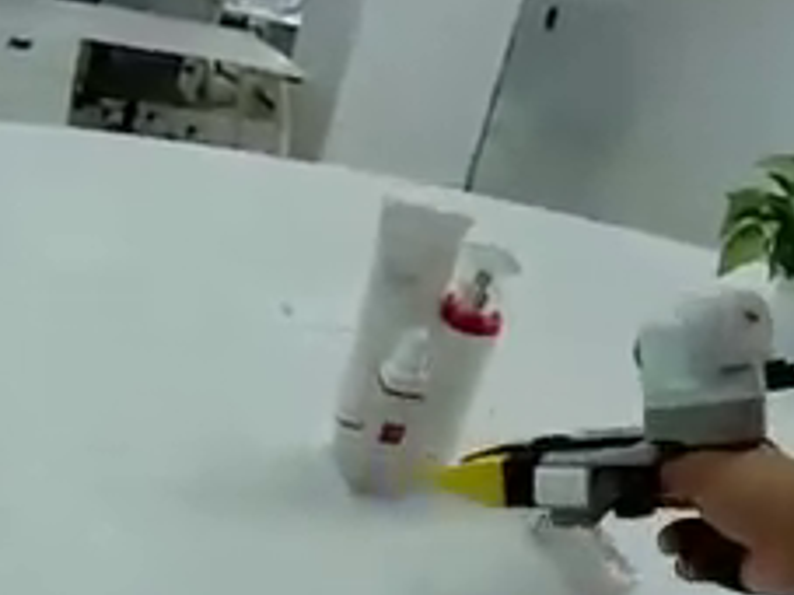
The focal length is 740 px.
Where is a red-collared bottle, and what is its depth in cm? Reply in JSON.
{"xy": [463, 341], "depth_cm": 46.1}
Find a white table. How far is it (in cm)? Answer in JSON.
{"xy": [92, 334], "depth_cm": 57.5}
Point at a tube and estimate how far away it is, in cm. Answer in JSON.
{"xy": [410, 281], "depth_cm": 45.1}
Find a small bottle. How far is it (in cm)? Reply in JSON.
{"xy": [369, 442], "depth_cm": 46.4}
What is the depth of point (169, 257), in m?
0.75
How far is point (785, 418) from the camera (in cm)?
77.8
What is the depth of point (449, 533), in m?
0.46
